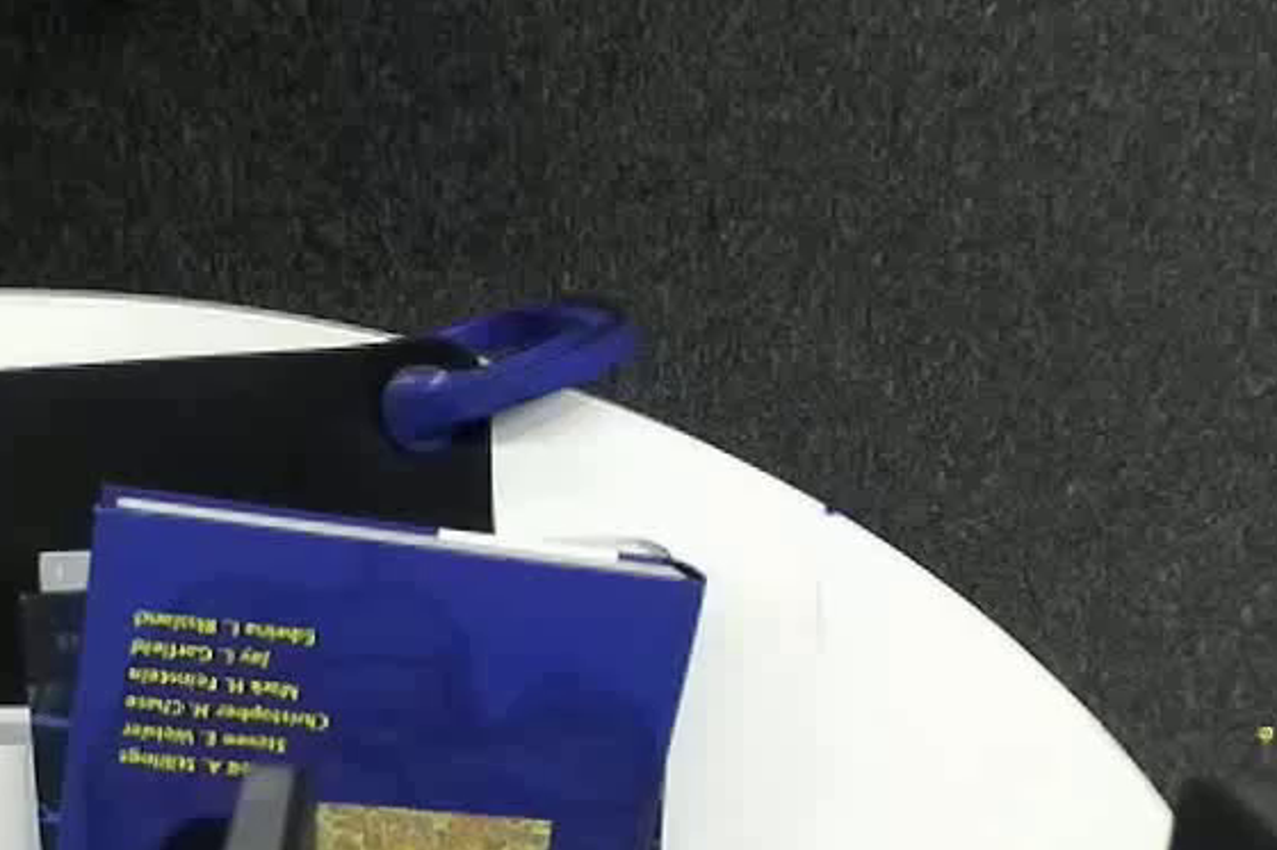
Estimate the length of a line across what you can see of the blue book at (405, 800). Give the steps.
True size ≈ 18.3 cm
Opposite edges: (69, 735), (649, 848)
Apparent size = √((649 − 69)² + (848 − 735)²) = 591 px
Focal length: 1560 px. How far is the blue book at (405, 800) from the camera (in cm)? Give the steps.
Distance = focal length × true size ÷ apparent size = 1560 × 18.3 ÷ 591 = 48.3 cm
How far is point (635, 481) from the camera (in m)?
0.55
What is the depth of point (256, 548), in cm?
44.4
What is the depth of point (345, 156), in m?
1.19
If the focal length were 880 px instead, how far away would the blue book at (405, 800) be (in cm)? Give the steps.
Distance = focal length × true size ÷ apparent size = 880 × 18.3 ÷ 591 = 27.2 cm
